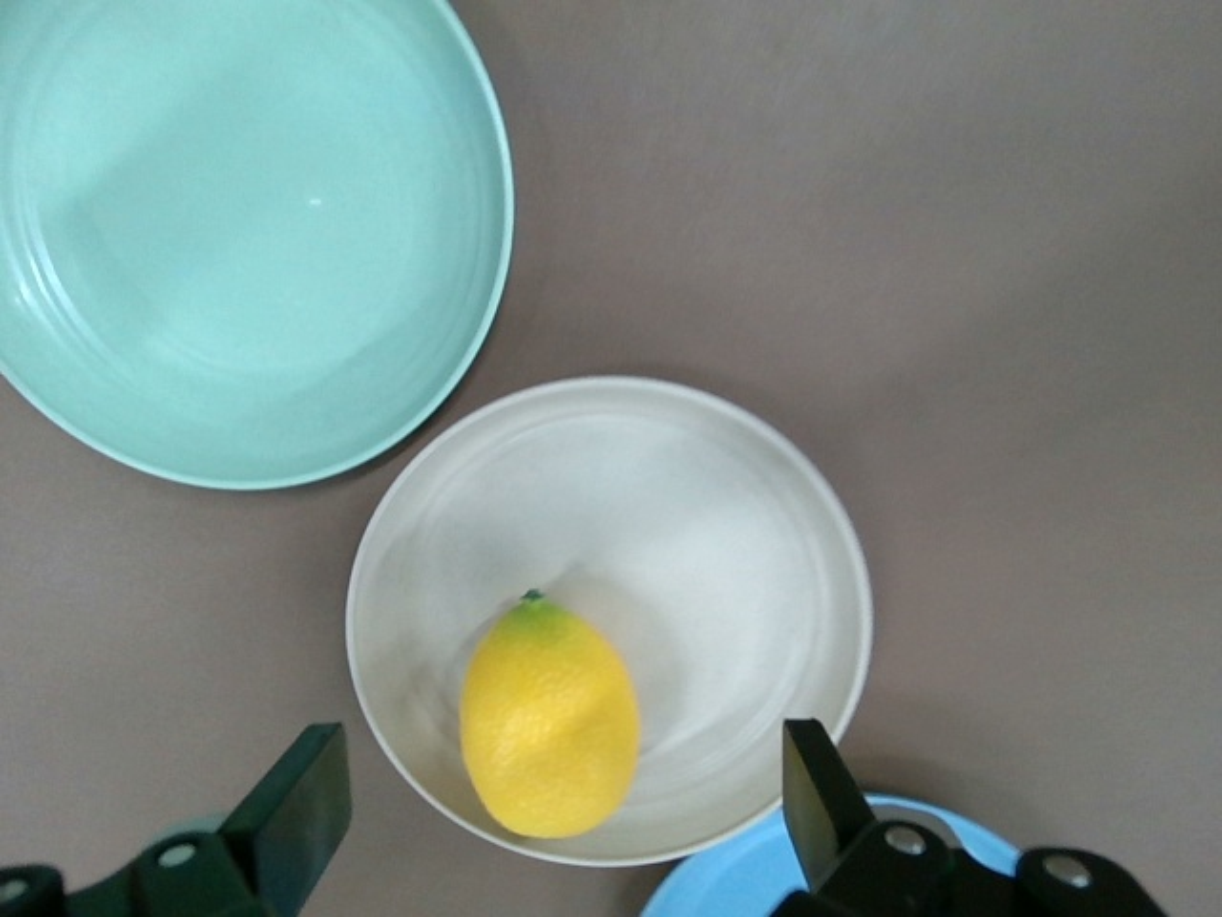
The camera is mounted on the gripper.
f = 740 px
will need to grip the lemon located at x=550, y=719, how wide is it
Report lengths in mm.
Just about 62 mm.

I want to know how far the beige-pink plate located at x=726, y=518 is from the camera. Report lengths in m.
Roughly 0.283 m.

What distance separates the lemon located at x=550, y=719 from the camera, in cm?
Close to 24.3 cm.

